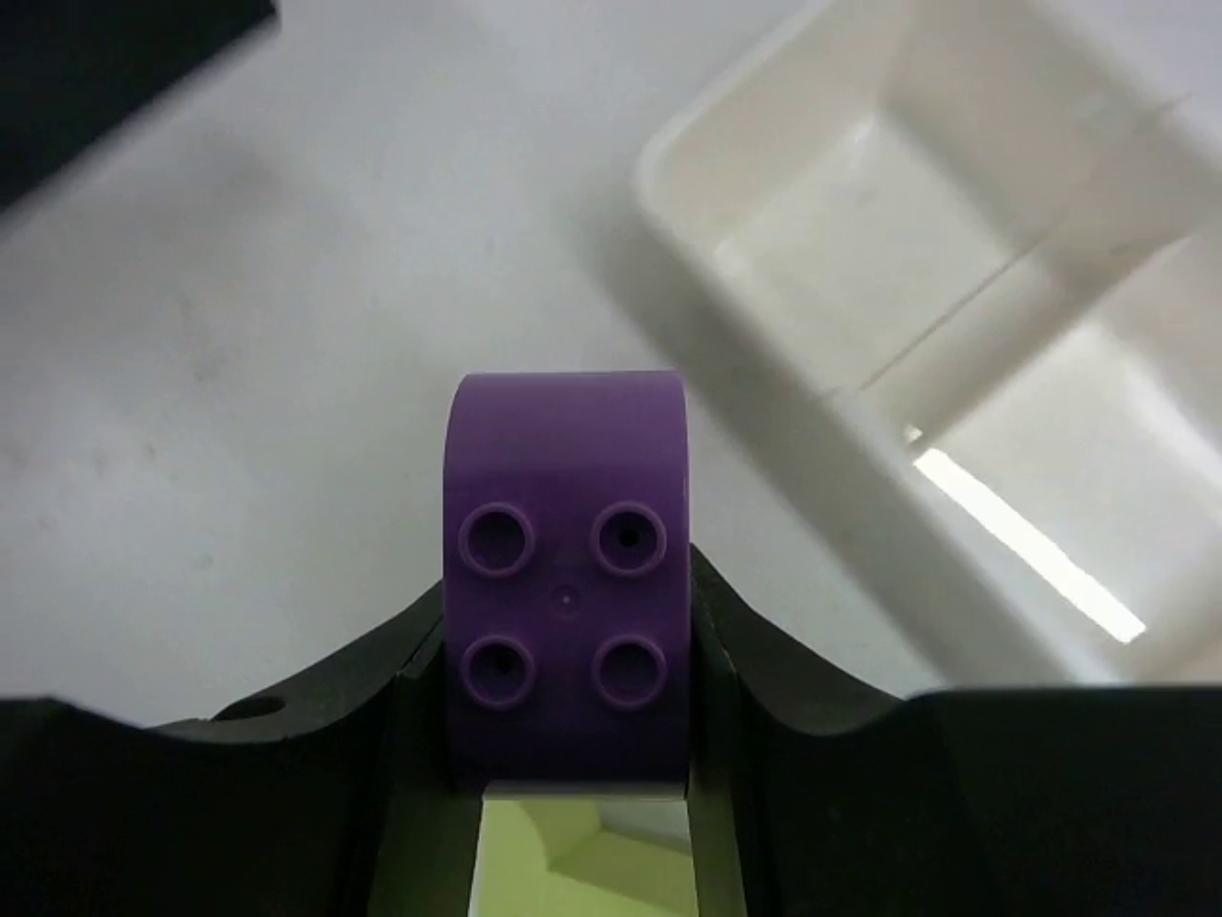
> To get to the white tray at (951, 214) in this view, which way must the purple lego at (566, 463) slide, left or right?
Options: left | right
right
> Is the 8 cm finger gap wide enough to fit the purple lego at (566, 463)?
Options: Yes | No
Yes
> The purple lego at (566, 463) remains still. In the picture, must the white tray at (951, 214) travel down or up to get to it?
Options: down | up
down
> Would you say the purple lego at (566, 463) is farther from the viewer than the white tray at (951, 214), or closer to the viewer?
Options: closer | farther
closer
